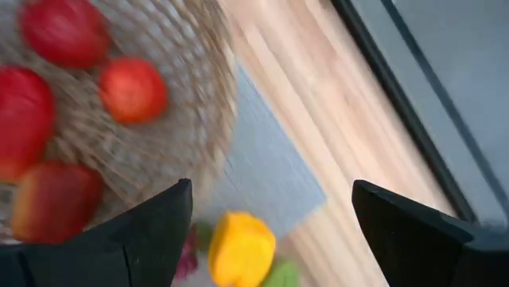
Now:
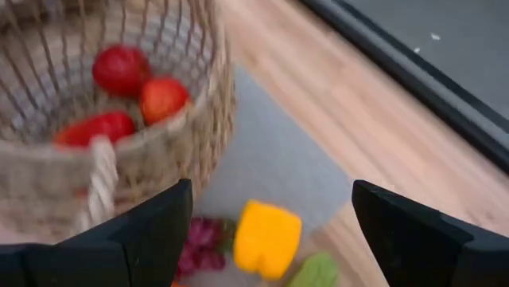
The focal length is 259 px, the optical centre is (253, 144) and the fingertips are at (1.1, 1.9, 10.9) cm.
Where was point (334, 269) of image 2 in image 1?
[297, 279]
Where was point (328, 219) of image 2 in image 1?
[294, 227]
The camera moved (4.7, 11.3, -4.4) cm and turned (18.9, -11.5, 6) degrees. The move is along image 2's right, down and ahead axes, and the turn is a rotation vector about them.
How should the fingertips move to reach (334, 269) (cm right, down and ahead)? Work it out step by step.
Same point in image 1: (297, 279)
Lens distortion: small
Corrected for the turn = (297, 279) rotated by (-18.9, 11.5, -6) degrees = (401, 423)
Parallax in y = 423 - 269 = 154 px
Pixels from centre = 423 - 144 = 279 px
Depth = (focal length * move down - pixels from centre * move ahead) / parallax = (259 * 11.3 - 279 * (-4.4)) / 154 = (2926.7 - (-1227.6)) / 154 = 4154.3 / 154 = 27.0 cm
Right of the camera ~ 8.6 cm
Down from the camera ~ 13.2 cm
Offset = (right, down, depth) - fingertips = (8.6, 13.2, 27.0) - (1.1, 1.9, 10.9) = (7.5, 11.3, 16.1) cm
Between the fingers? no
